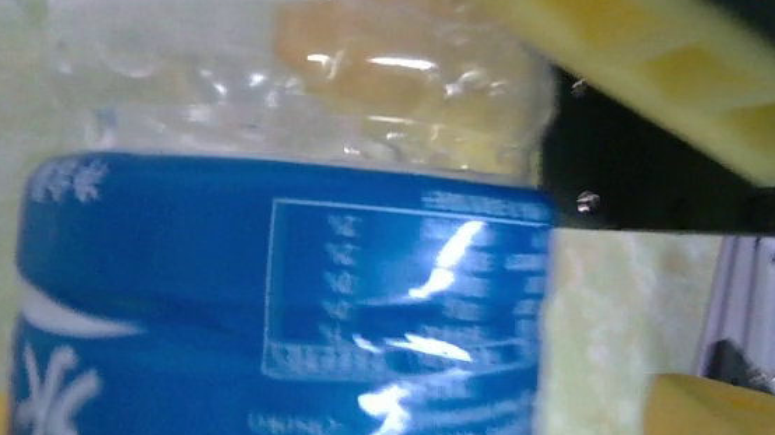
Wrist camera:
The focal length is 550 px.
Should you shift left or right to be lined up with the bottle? left
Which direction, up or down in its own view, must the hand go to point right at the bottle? up
